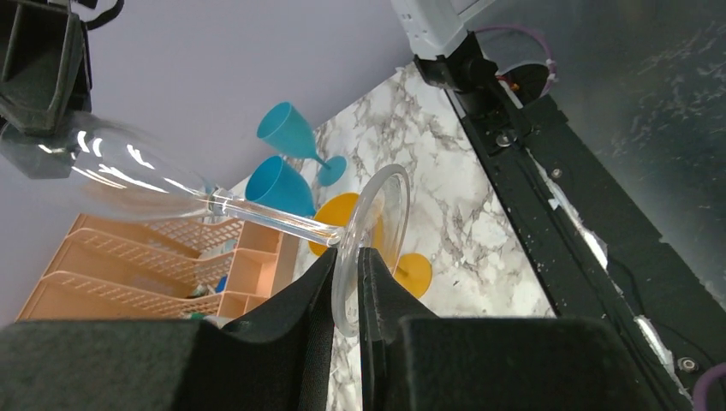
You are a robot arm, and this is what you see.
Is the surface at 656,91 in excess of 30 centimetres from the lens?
Yes.
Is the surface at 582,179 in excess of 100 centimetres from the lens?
No.
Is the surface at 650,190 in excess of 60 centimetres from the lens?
No.
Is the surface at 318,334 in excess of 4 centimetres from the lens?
Yes.
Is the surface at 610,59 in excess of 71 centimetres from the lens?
No.
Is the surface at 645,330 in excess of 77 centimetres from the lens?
No.
